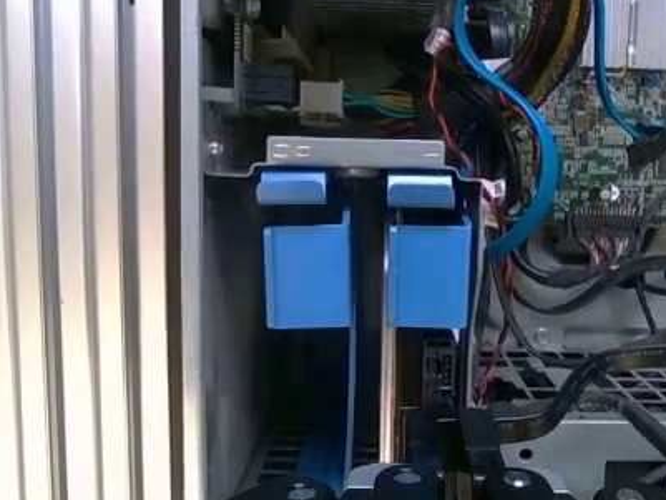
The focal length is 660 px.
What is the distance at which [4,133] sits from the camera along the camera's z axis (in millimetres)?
330

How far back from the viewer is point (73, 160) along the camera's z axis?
12.96 inches

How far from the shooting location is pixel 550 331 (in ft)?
1.016

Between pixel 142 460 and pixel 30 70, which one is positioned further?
pixel 142 460

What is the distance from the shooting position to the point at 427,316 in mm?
166

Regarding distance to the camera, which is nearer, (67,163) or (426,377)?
(426,377)

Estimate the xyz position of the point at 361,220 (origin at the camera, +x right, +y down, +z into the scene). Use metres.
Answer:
(0.008, -0.008, 0.175)

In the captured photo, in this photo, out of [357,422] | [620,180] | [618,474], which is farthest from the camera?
[620,180]

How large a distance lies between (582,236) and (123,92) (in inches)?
8.92

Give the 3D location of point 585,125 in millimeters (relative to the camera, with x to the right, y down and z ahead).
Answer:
(113, -56, 283)

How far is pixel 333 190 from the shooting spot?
16.9 centimetres

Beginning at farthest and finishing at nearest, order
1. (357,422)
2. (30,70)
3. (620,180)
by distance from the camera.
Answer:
(30,70)
(620,180)
(357,422)

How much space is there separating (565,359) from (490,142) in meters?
0.117

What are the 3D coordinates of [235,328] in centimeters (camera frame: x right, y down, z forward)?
(-3.0, 2.4, 20.7)

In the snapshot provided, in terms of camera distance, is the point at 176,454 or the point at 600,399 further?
the point at 600,399

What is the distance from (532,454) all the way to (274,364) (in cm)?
10.5

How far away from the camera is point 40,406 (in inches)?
13.74

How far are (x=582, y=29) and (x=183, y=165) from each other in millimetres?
149

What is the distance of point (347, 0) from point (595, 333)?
0.195m

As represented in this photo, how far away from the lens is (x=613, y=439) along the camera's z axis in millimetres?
225

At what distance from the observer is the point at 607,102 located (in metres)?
0.273

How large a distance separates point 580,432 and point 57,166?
0.266m

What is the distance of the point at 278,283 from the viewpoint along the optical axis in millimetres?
167
